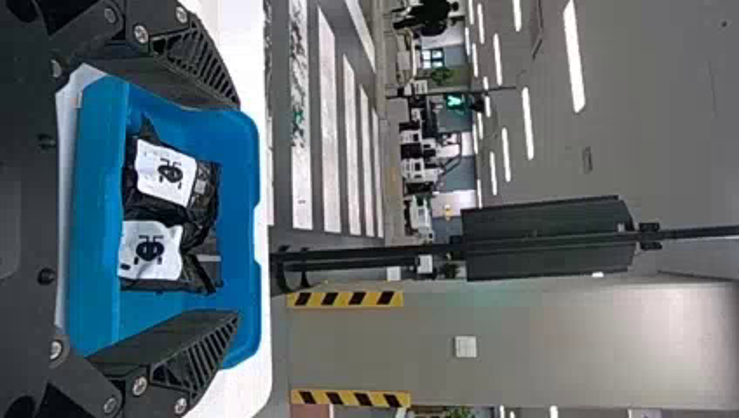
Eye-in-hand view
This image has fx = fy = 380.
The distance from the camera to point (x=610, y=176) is 369 cm.
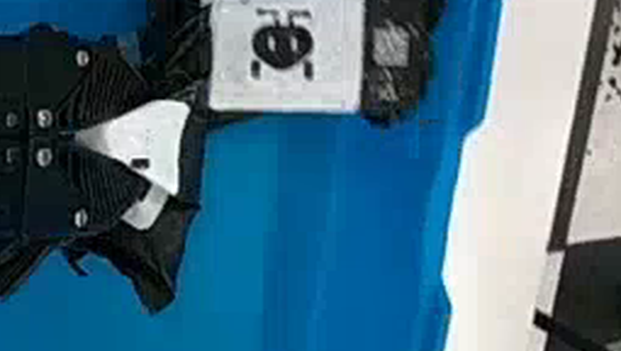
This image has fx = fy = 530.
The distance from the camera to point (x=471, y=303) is 38 cm.
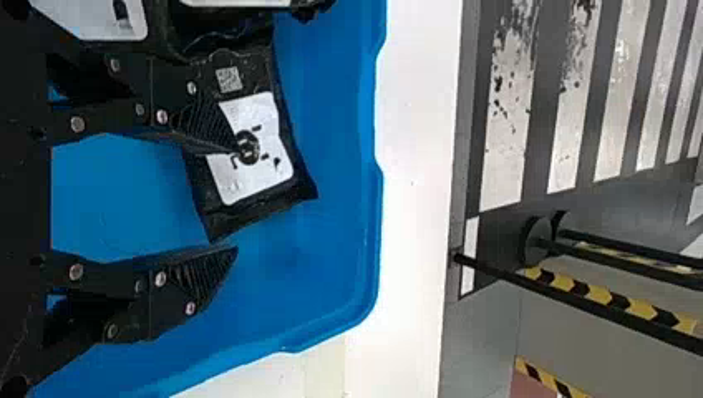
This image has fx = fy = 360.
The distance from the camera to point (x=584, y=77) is 228 cm.
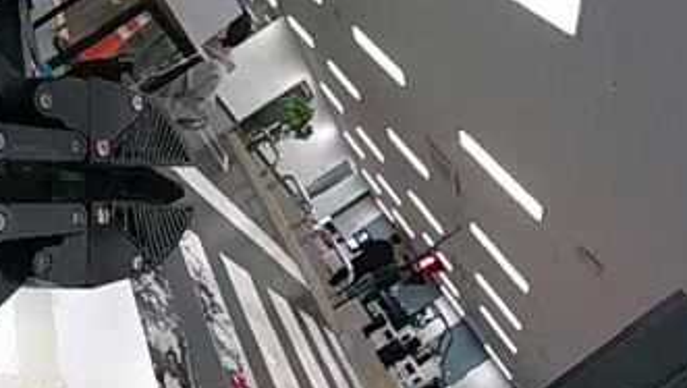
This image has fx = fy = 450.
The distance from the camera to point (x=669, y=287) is 325 cm.
